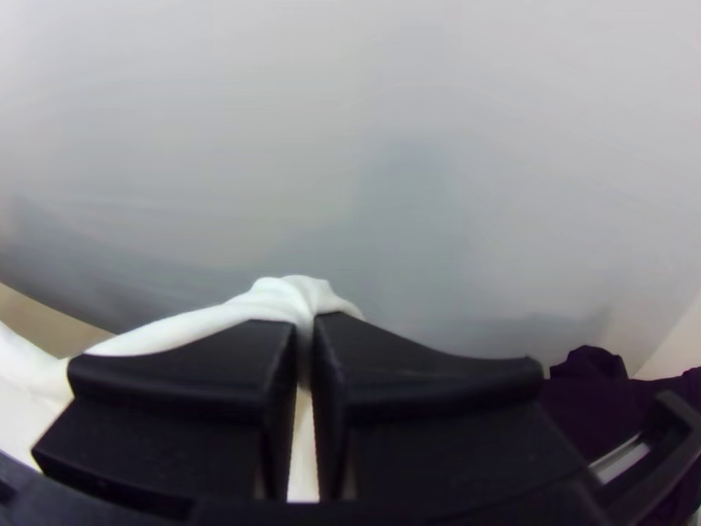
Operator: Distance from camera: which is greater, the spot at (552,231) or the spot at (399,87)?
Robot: The spot at (552,231)
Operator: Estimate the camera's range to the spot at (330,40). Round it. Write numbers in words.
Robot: Twenty-one centimetres
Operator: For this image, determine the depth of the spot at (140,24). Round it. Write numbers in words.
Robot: Twenty centimetres
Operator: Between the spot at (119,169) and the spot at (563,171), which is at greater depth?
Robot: The spot at (119,169)
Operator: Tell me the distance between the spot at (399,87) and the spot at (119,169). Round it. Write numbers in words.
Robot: Thirty-two centimetres
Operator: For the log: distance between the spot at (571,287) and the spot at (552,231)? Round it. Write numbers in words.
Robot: Ten centimetres
